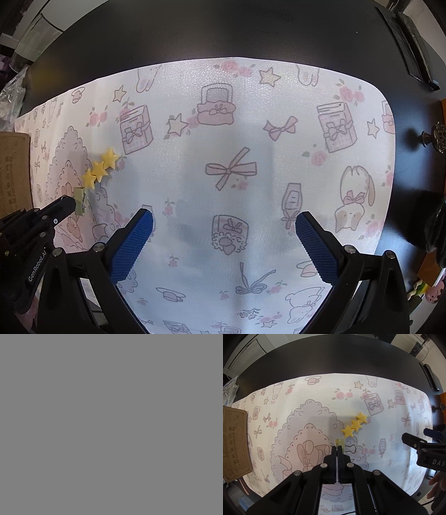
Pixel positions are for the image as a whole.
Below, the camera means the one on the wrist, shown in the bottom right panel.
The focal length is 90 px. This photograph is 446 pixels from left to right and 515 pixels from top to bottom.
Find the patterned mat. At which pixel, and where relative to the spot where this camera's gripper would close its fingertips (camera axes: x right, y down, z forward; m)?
(306,392), offset (-0.065, -0.109, 0.041)

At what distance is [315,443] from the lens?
0.169m

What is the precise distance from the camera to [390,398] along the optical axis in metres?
0.172

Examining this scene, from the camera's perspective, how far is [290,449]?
169 millimetres

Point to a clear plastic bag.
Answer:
(230,390)

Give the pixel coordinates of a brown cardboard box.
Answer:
[234,442]

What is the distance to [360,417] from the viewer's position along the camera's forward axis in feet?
0.543

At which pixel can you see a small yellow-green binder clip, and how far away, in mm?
(340, 443), 145 mm

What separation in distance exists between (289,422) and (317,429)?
0.066m

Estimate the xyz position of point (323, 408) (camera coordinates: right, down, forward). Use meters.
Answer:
(-0.027, -0.036, 0.171)

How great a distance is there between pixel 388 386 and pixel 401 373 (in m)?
0.104

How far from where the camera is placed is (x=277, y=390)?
0.172 metres

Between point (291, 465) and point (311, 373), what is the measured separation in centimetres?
22.6

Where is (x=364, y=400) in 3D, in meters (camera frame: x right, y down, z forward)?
(0.060, -0.055, 0.172)

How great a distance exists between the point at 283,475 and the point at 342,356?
356 millimetres

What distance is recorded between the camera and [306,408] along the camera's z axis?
6.73 inches

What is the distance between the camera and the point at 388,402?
17.2cm

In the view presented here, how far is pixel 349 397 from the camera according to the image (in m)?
0.172
